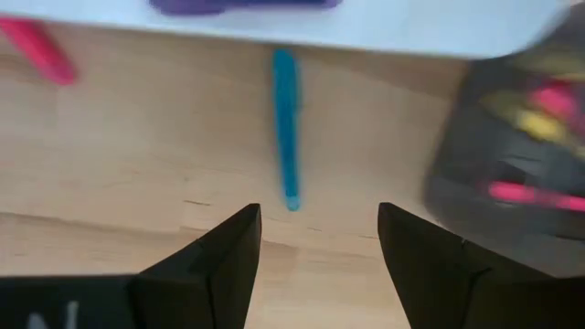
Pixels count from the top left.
Q: Along the approach axis, how far is the pink marker @ column 25, row 33 ahead of the jaws?
Options: 186 mm | 44 mm | 90 mm
A: 44 mm
Q: Give the horizontal offset in the image from the fingertips to the blue marker @ column 285, row 92. Roughly is fine.
A: left: 15 mm
Q: What left/right and up/down correction puts the pink marker @ column 25, row 33 dead ahead of the jaws?
Options: right: 128 mm, then up: 67 mm | left: 128 mm, then down: 67 mm | left: 128 mm, then up: 67 mm | right: 128 mm, then down: 67 mm
A: left: 128 mm, then up: 67 mm
Q: How far does the arm still need to advance before the fingertips are even with the blue marker @ column 285, row 92?
Options: 125 mm | 66 mm | 236 mm
A: 66 mm
